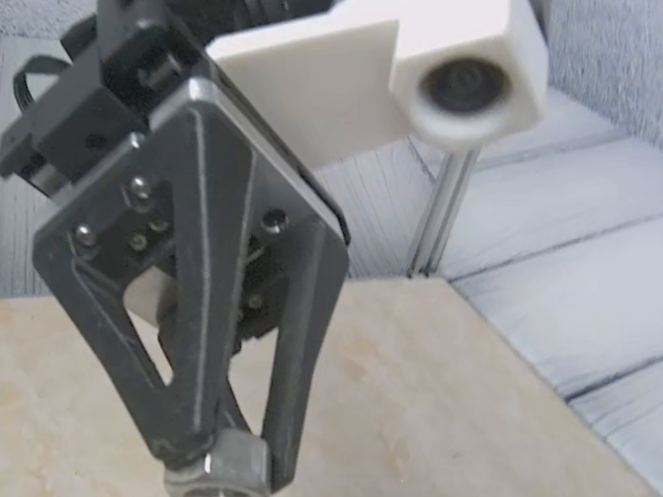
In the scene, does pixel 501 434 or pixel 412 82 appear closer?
pixel 412 82

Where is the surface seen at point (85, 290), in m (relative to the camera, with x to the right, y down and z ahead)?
(-0.065, 0.011, 0.169)

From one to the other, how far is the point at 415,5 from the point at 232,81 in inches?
1.99

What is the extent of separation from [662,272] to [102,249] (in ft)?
2.163

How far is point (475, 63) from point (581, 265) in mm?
648

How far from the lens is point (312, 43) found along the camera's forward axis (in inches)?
7.00

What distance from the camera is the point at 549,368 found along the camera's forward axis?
77.5 cm

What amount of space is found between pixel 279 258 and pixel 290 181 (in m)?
0.020

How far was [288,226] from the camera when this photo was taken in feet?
0.621

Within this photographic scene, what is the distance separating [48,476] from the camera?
45.7cm

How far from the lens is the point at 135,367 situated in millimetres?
154

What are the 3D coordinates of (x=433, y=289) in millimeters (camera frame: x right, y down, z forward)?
(123, 54, 853)

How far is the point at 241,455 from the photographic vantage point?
149 mm

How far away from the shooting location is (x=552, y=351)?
775mm

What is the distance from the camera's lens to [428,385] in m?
0.682

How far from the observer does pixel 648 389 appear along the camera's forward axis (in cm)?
68.7

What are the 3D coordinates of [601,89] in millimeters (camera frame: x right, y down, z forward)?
(290, -155, 787)

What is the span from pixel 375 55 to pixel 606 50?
68.2cm

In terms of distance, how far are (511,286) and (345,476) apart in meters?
0.379
